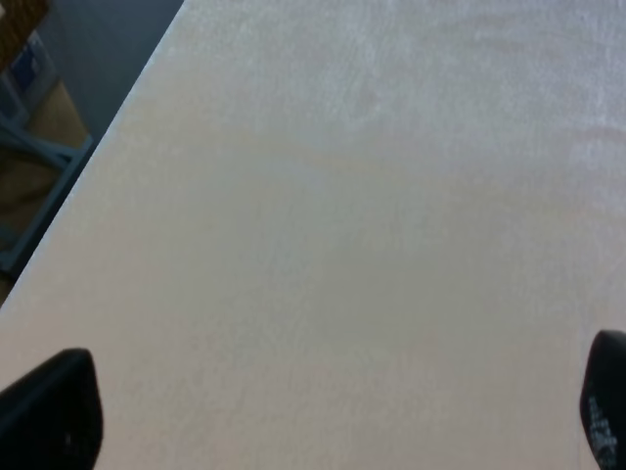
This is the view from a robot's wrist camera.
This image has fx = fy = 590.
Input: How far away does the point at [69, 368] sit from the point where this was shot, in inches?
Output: Roughly 4.4 inches.
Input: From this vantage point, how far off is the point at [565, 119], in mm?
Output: 450 millimeters.
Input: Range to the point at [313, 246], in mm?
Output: Estimated at 388 millimeters.
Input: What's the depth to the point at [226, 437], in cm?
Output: Somewhere near 31.5 centimeters.
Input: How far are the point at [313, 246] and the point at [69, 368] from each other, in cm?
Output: Estimated: 28.0 centimeters.
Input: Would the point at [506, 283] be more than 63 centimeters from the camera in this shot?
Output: no
